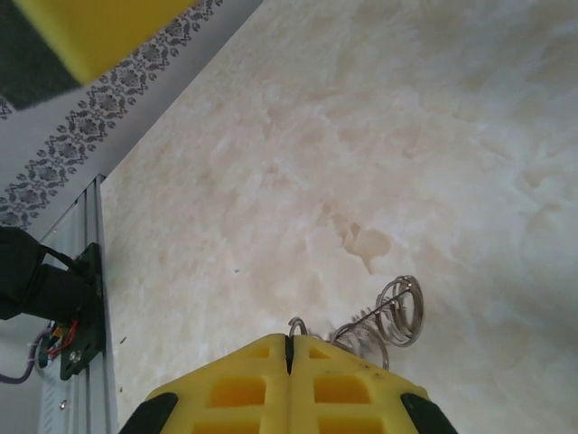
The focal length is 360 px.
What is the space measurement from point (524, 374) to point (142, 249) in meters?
0.412

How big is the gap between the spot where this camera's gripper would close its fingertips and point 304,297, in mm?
176

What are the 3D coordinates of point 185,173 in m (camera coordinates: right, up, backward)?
(-0.139, 0.064, -0.477)

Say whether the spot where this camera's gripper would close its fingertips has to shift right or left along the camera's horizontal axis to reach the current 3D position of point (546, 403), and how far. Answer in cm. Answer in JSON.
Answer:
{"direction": "right", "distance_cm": 11.7}

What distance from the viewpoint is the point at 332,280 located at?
0.260m

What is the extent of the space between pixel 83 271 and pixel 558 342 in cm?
52.7

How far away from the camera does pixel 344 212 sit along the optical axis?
0.284 meters

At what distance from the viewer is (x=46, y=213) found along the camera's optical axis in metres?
0.685

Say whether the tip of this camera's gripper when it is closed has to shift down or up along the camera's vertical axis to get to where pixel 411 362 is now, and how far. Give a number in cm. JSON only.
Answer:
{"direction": "down", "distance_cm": 4.5}

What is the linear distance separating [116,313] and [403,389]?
42.3cm

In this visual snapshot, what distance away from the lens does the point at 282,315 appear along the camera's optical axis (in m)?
0.272

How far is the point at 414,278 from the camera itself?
22.4 cm

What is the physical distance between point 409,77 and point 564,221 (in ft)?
0.591

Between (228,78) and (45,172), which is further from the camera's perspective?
(45,172)

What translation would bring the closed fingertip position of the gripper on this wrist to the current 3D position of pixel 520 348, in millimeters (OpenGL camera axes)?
(115, -28, -82)

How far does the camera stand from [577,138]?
20.5cm

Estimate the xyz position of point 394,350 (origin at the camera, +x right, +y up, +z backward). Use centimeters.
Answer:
(6.3, -7.7, -21.1)

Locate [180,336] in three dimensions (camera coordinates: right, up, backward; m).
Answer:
(-0.101, -0.108, -0.329)

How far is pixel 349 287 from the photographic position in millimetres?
249

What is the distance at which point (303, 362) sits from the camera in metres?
0.076

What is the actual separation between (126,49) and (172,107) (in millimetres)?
612

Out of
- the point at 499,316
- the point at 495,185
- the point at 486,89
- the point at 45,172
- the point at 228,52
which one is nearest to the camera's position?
the point at 499,316

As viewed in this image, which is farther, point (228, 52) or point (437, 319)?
point (228, 52)

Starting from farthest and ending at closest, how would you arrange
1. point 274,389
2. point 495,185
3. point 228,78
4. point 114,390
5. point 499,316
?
point 228,78 → point 114,390 → point 495,185 → point 499,316 → point 274,389

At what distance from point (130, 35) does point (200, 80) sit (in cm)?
59.0

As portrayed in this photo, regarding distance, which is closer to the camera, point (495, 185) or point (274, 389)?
point (274, 389)

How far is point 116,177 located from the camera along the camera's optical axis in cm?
62.3
